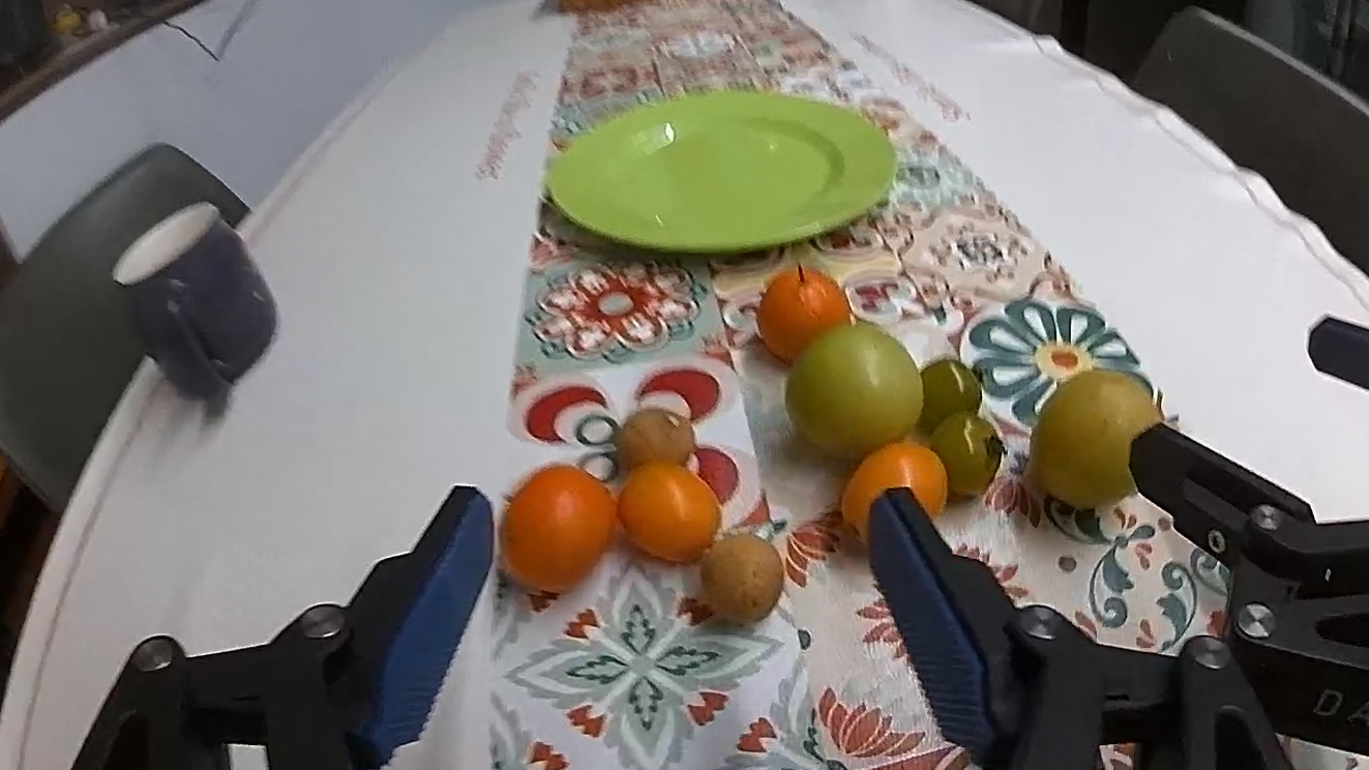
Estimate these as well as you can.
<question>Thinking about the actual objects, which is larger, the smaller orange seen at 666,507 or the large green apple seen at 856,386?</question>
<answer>The large green apple</answer>
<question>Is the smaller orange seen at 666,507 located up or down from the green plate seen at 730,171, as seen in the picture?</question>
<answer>Down</answer>
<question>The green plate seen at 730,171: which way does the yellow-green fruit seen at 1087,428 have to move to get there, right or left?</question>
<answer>Left</answer>
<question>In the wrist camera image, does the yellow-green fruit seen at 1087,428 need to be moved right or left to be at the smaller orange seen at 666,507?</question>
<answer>Left</answer>
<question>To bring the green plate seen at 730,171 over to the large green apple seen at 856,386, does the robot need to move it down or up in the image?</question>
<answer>Down</answer>
